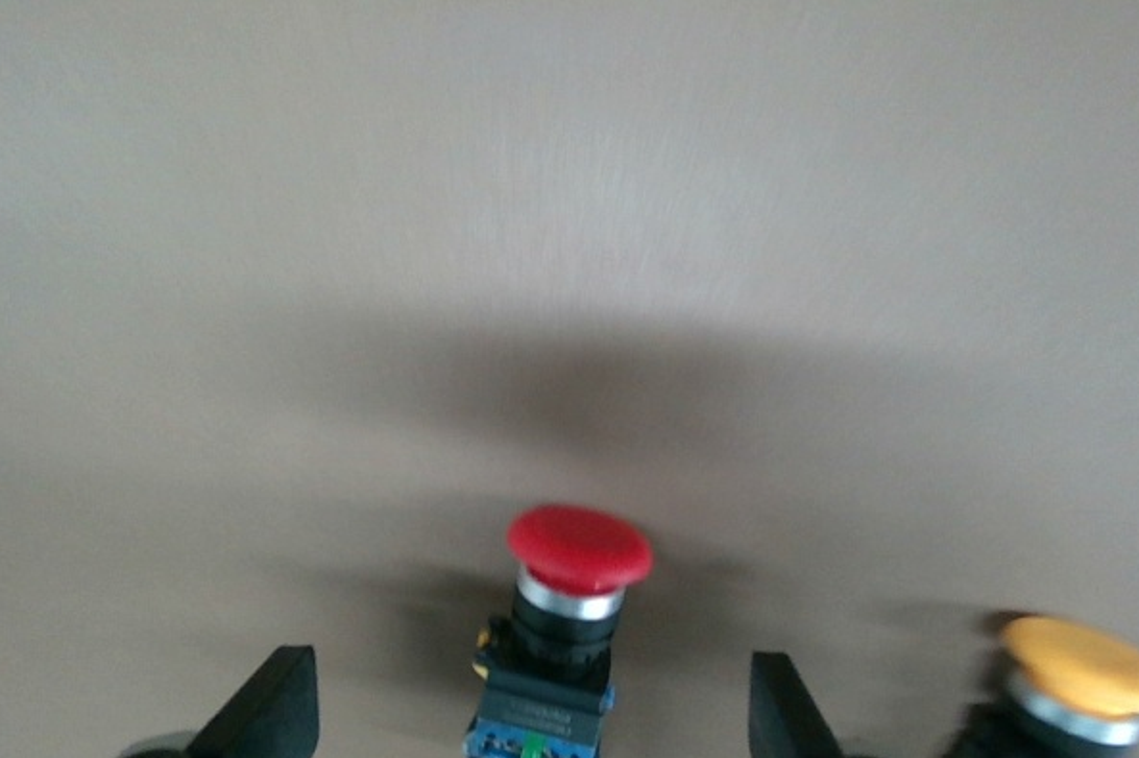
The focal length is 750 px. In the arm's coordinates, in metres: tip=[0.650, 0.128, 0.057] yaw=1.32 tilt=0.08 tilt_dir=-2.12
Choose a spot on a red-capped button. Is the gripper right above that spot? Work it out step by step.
Red-capped button: at (559, 653)
Going straight down, the gripper lands at: (553, 621)
Offset right in the picture ≈ 0.001 m
Offset up in the picture ≈ -0.009 m
Picture right, in the arm's axes = (cos(yaw), sin(yaw)) = (cos(1.32), sin(1.32)) = (0.248, 0.969)
Picture up, in the arm's axes = (-sin(yaw), cos(yaw)) = (-0.969, 0.248)
Move = offset right · picture right + offset up · picture up = 0.001 · (0.248, 0.969) + (-0.009) · (-0.969, 0.248) = (0.009, -0.001) m
Target = tip + move = (0.650, 0.128) + (0.009, -0.001) = (0.659, 0.127) m
Length of the move = √(0.009² + (-0.001)²) = 0.009 m
Lined up (within 0.02 m)? 0.009 < 0.02, so yes
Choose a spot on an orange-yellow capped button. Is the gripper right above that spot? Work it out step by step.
Orange-yellow capped button: at (1076, 684)
Going straight down, the gripper lands at: (553, 621)
Offset right in the picture ≈ 0.133 m
Offset up in the picture ≈ -0.016 m
Picture right, in the arm's axes = (cos(yaw), sin(yaw)) = (cos(1.32), sin(1.32)) = (0.248, 0.969)
Picture up, in the arm's axes = (-sin(yaw), cos(yaw)) = (-0.969, 0.248)
Move = offset right · picture right + offset up · picture up = 0.133 · (0.248, 0.969) + (-0.016) · (-0.969, 0.248) = (0.048, 0.125) m
Target = tip + move = (0.650, 0.128) + (0.048, 0.125) = (0.698, 0.253) m
Length of the move = √(0.048² + 0.125²) = 0.134 m
Lined up (within 0.02 m)? 0.134 ≥ 0.02, so no
